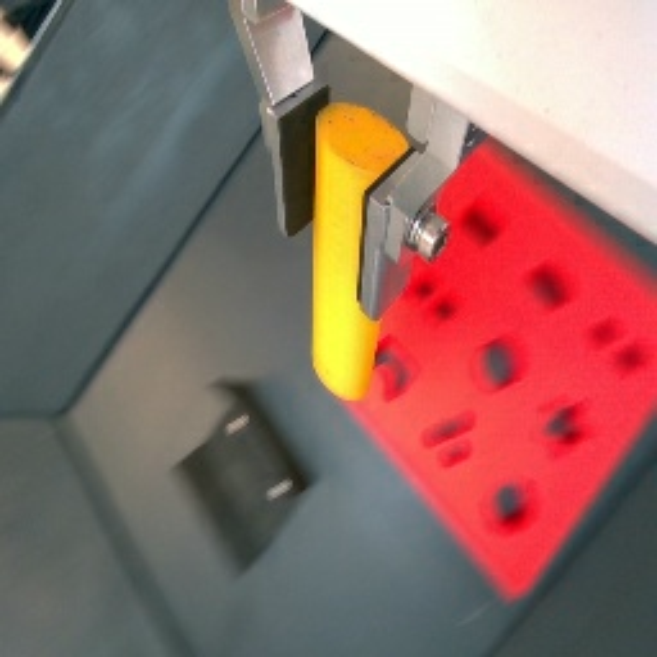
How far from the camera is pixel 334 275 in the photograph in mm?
152

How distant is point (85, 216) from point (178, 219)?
107 mm

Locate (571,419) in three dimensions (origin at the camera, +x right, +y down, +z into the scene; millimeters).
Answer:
(221, 61, 351)

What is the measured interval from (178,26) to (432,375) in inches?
15.93

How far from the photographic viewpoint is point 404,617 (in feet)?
1.350

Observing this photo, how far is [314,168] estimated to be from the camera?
0.140 m

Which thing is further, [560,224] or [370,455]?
[370,455]

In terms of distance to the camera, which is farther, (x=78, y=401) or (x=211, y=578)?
(x=78, y=401)

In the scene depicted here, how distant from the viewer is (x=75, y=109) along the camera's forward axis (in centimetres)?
44.9

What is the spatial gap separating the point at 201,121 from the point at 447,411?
381 millimetres

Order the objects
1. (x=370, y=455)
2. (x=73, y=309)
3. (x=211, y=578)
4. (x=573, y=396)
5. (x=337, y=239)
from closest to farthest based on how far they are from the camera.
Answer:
(x=337, y=239) → (x=573, y=396) → (x=370, y=455) → (x=211, y=578) → (x=73, y=309)

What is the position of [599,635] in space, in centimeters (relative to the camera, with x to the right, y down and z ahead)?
(23.2, 19.2, 33.2)

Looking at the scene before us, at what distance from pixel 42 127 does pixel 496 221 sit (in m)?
0.493

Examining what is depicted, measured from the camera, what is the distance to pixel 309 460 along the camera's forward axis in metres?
0.454

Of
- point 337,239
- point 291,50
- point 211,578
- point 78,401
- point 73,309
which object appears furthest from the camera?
point 78,401

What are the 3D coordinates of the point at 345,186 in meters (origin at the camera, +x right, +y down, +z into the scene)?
(0.008, -0.035, 0.129)

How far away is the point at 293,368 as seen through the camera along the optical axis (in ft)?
1.542

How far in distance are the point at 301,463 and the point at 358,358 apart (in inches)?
12.01

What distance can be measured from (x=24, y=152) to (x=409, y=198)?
1.674ft

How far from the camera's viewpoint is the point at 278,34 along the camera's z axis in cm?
11.9

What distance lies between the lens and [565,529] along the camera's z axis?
0.339 meters

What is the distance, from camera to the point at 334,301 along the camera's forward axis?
159 mm

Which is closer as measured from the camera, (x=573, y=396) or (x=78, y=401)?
(x=573, y=396)
